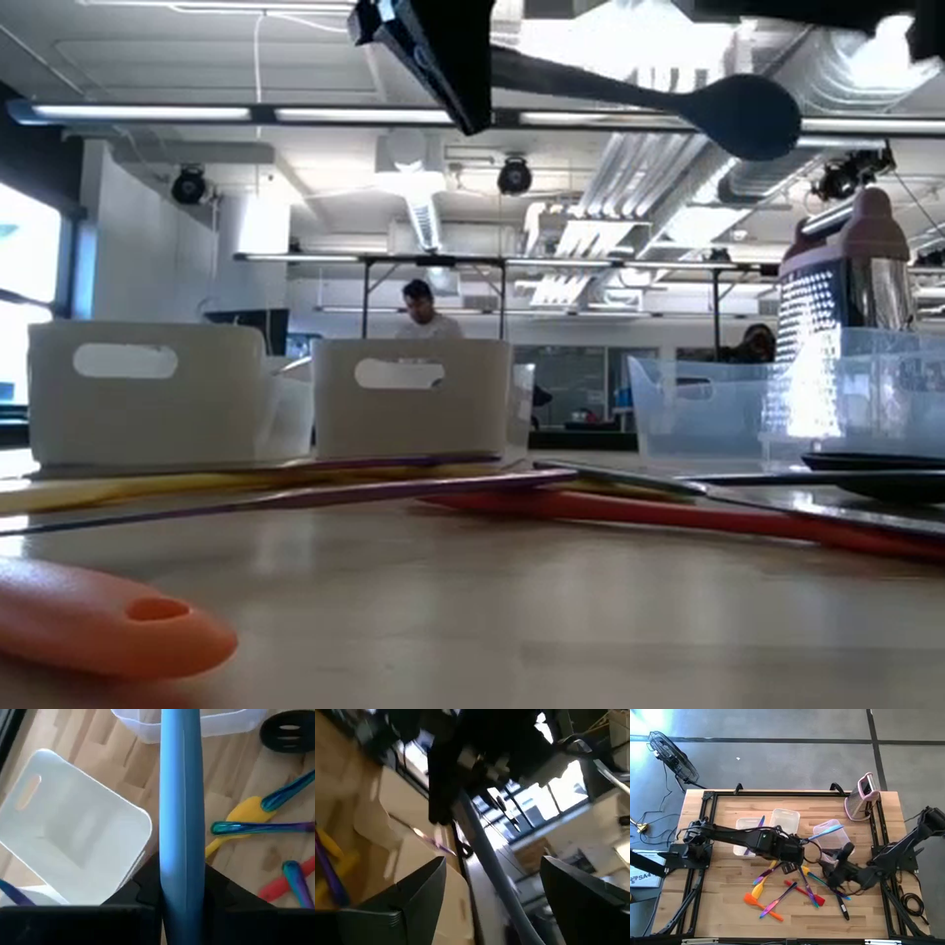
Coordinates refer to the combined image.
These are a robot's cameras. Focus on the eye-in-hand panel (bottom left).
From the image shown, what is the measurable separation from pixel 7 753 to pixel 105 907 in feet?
1.528

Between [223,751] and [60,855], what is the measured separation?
28.9 cm

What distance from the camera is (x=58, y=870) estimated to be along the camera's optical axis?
288 mm

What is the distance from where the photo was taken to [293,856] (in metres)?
0.266

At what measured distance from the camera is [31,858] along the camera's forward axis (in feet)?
0.902

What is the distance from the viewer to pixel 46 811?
33.9 centimetres

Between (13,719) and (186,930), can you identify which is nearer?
(186,930)

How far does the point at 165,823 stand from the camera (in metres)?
0.062

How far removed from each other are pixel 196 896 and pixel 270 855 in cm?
24.6

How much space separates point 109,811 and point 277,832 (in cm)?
23.5

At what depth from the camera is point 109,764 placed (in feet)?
1.105

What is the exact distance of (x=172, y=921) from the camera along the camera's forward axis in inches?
2.52

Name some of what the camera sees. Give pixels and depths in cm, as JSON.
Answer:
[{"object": "black slotted spoon", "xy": [309, 725], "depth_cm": 26.2}, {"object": "yellow spatula", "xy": [244, 816], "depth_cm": 27.8}]

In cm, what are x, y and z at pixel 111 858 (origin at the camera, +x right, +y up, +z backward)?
(-7.0, -4.8, -31.7)

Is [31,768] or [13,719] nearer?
[31,768]

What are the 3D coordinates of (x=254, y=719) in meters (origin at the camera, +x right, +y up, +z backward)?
(0.122, 0.135, -0.268)

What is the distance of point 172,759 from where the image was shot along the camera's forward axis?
63mm

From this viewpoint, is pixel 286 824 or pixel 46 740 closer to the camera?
pixel 286 824
